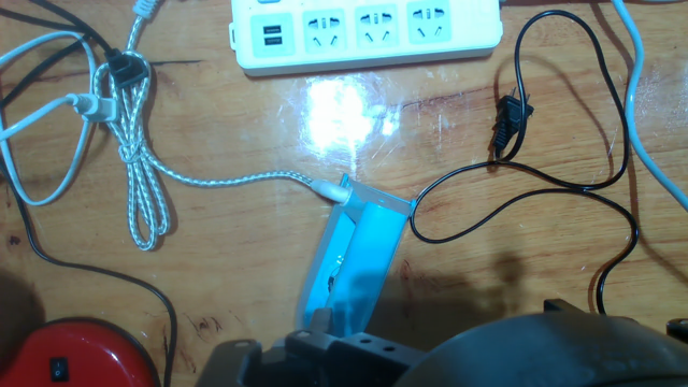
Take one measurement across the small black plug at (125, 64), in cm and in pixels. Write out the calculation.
Physical span ≈ 2.4 cm
Edges: (111, 72), (138, 58)
Span in the image = √((138 - 111)² + (72 - 58)²) = 30 px
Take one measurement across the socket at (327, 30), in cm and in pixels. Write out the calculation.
Physical span ≈ 3.3 cm
Edges: (305, 32), (345, 29)
Span in the image = √((345 - 305)² + (32 - 29)²) = 40 px
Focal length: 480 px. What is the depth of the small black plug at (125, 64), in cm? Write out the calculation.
Distance = focal length · physical span / span in the image = 480 · 2.4 / 30 = 38.4 cm
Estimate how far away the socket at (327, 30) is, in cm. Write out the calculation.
Distance = focal length · physical span / span in the image = 480 · 3.3 / 40 = 39.6 cm
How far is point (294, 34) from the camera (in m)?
0.391
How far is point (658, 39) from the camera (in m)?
0.421
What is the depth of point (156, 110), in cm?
42.3
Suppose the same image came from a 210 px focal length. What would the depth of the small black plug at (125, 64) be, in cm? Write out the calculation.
Distance = focal length · physical span / span in the image = 210 · 2.4 / 30 = 16.8 cm
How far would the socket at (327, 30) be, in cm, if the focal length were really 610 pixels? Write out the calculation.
Distance = focal length · physical span / span in the image = 610 · 3.3 / 40 = 50.3 cm
